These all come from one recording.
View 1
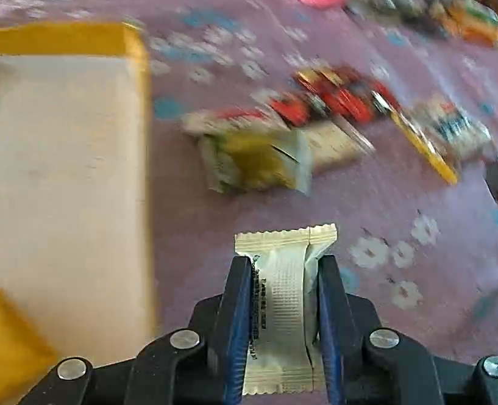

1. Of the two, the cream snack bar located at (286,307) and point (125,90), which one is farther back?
Point (125,90)
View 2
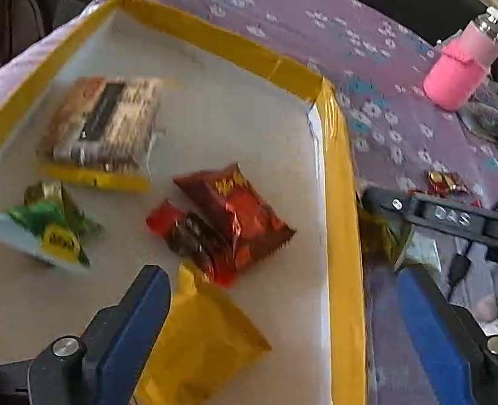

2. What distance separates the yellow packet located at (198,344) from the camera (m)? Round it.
0.17 m
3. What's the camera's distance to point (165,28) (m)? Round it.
0.31 m
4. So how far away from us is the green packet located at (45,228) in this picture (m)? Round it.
0.16 m
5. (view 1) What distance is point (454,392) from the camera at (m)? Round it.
0.06 m
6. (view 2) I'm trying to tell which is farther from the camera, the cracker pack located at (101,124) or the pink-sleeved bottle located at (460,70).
The pink-sleeved bottle
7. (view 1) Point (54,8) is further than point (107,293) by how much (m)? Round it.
0.19 m
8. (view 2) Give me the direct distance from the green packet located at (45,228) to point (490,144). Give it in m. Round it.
0.63 m
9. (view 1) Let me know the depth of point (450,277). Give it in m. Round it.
0.22 m
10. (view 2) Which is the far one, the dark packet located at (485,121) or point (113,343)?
The dark packet located at (485,121)
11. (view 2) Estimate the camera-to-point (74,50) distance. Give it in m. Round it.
0.25 m
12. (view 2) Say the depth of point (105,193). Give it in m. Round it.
0.21 m
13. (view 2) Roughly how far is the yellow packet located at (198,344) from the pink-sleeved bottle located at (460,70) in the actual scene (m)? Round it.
0.54 m
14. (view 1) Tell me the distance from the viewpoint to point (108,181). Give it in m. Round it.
0.23 m
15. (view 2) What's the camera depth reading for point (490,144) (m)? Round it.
0.53 m
